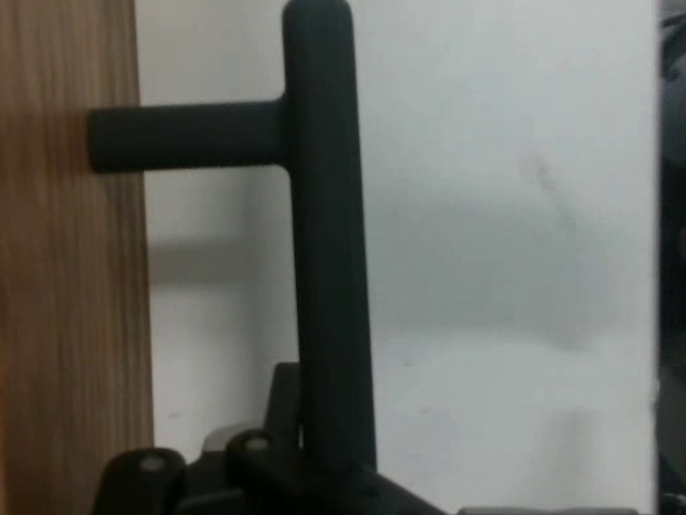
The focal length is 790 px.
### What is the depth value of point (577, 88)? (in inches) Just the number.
11.7

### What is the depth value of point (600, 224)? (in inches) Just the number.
12.0

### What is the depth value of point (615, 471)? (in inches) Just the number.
12.4

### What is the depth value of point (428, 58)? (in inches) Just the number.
11.3

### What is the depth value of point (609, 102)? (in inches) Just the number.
11.8

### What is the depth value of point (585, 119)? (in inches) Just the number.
11.8

